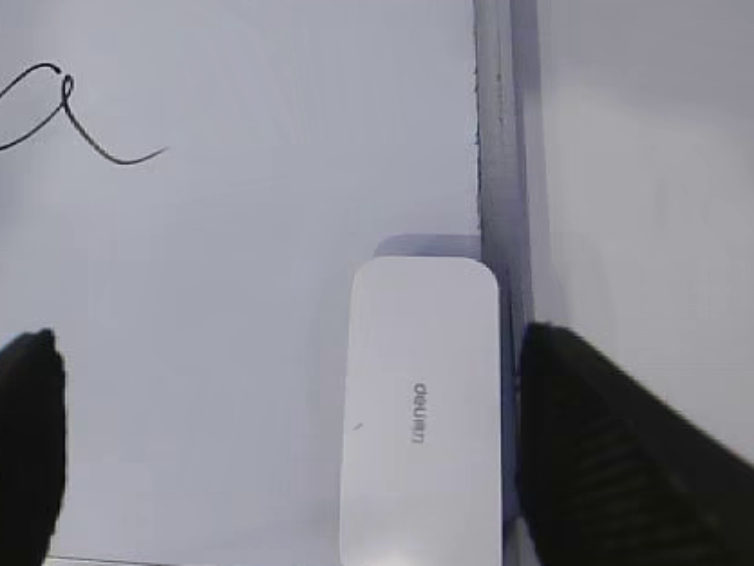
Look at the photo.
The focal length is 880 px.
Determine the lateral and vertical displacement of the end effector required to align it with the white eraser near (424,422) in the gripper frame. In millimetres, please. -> You'd move 56 millimetres to the right and 147 millimetres down.
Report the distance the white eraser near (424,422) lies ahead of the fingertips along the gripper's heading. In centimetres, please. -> That'd be 17.5 centimetres.
